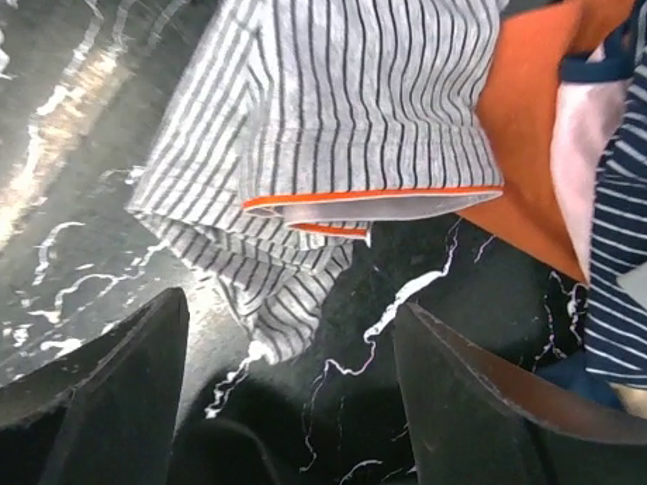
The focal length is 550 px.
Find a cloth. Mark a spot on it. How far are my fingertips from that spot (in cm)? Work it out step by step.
Where the fingertips would meet: at (284, 312), depth: about 14.9 cm
Cloth: at (324, 97), depth: about 18.1 cm
Ahead = object depth - fingertip depth = 18.1 - 14.9 = 3.2 cm
Right of the fingertips: about 1.3 cm
Down from the fingertips: about -6.6 cm
Straight-line distance = sqrt(ahead^2 + right^2 + down^2) = sqrt(3.2^2 + 1.3^2 + (-6.6)^2) = 7.4 cm
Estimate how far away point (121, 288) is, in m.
0.266
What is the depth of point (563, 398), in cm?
8.2
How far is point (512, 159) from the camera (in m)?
0.231
